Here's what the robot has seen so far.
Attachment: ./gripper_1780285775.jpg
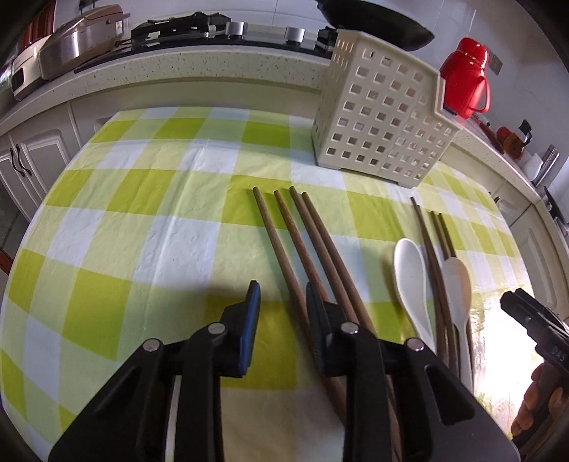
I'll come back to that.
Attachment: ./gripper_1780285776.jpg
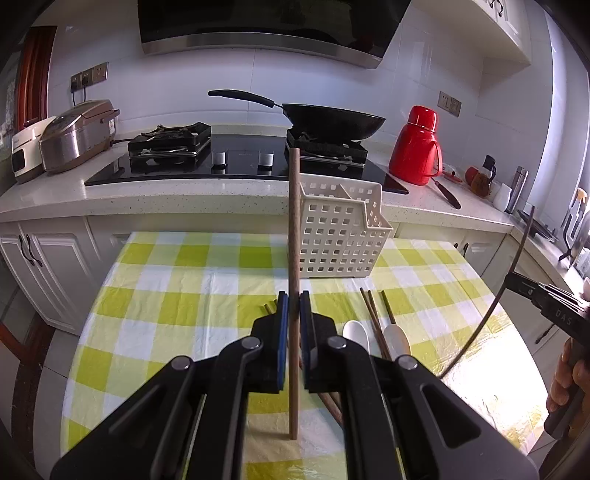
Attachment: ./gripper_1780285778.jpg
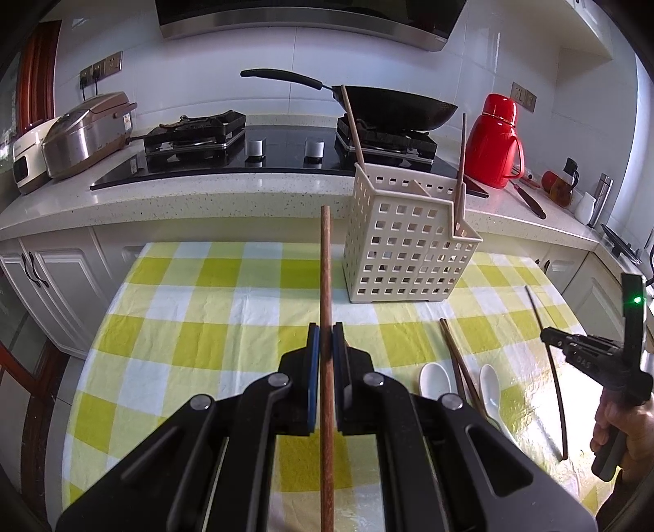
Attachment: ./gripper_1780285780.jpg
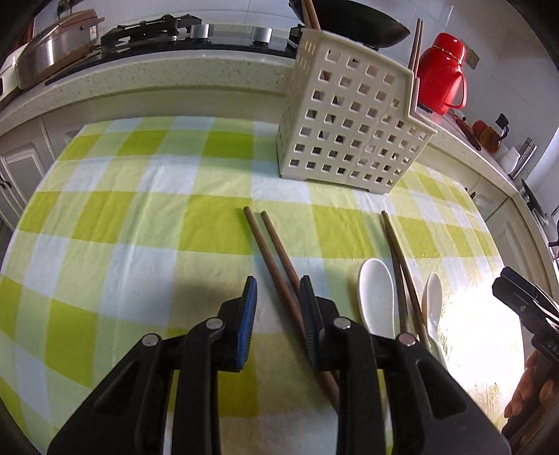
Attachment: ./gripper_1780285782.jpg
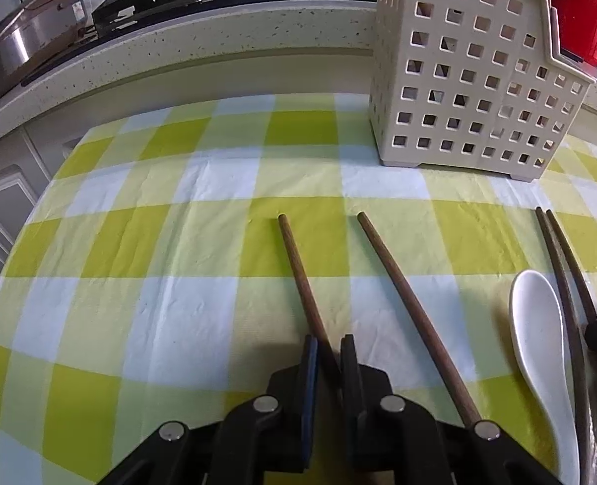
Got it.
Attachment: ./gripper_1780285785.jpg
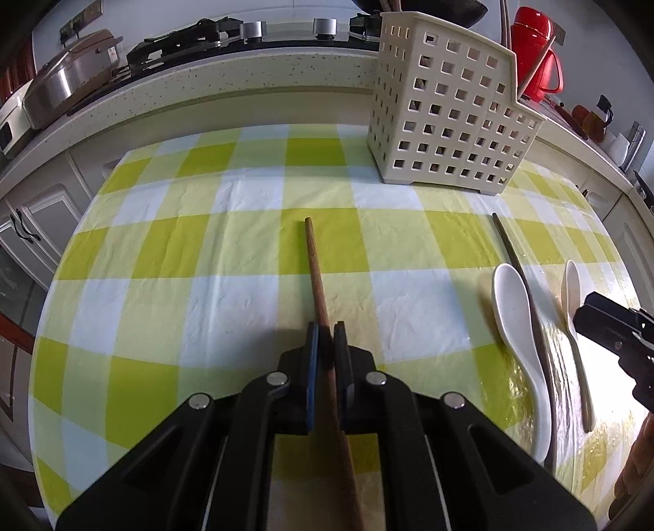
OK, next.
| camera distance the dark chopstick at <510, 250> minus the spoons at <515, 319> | 0.045 m |
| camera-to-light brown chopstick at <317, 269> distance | 0.154 m |
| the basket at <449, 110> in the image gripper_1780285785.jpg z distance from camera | 0.143 m |
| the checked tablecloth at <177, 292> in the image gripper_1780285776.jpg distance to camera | 0.305 m |
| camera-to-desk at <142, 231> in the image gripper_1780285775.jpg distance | 0.146 m |
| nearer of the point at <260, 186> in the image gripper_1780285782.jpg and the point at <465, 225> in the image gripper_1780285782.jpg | The point at <465, 225> in the image gripper_1780285782.jpg |
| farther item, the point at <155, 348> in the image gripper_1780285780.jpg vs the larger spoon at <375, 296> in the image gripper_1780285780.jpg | The larger spoon at <375, 296> in the image gripper_1780285780.jpg |
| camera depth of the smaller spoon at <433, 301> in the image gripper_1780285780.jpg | 0.150 m |
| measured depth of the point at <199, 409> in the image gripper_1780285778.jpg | 0.063 m |
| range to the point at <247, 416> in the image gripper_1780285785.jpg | 0.061 m |
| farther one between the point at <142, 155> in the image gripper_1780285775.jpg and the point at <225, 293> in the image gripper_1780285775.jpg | The point at <142, 155> in the image gripper_1780285775.jpg |
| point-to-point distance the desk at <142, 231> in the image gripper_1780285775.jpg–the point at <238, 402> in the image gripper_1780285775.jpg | 0.139 m |
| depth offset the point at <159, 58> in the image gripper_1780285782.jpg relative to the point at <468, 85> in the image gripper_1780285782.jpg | 0.084 m |
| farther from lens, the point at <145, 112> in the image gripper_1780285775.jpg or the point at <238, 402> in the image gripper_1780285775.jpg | The point at <145, 112> in the image gripper_1780285775.jpg |
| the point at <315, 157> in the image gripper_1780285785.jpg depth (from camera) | 0.226 m |
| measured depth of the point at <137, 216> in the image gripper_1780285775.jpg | 0.152 m |
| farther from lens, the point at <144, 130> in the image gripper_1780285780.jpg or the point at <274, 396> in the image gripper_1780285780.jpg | The point at <144, 130> in the image gripper_1780285780.jpg |
